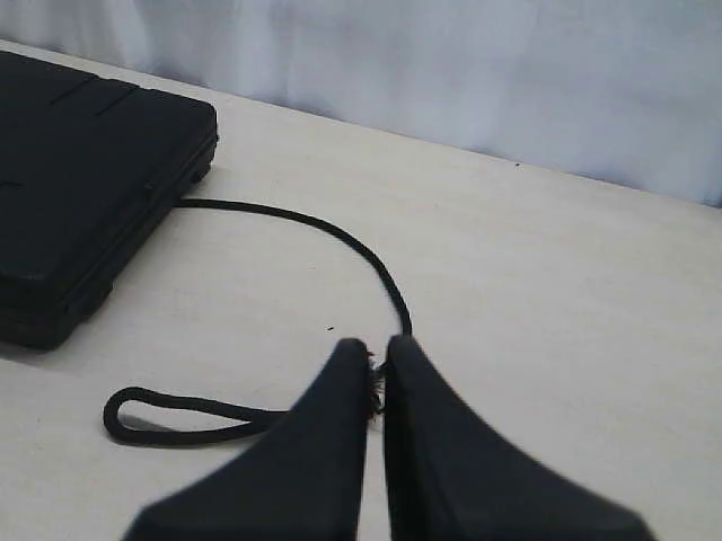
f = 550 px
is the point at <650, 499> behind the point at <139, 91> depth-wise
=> no
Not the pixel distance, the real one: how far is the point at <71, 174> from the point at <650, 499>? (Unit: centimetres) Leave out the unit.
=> 41.9
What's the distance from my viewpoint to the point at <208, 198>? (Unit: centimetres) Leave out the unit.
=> 49.7
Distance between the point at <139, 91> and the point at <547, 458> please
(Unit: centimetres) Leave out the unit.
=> 43.3
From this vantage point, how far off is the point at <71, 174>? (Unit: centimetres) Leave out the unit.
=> 37.3
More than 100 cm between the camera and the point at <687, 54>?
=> no
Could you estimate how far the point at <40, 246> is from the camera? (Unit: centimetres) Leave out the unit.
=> 31.6
